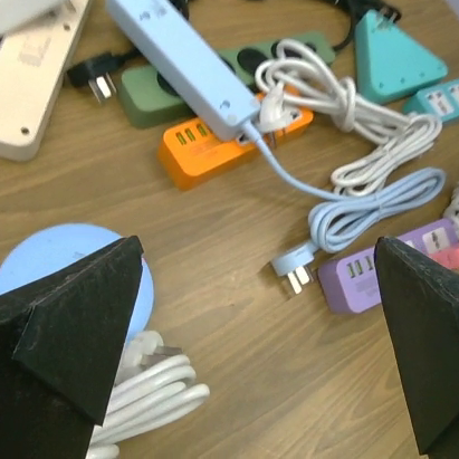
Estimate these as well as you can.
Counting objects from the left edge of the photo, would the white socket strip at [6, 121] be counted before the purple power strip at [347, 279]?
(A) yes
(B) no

(A)

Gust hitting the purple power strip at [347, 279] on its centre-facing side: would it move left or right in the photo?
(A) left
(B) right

(B)

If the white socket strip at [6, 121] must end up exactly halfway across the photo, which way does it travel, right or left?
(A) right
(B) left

(A)

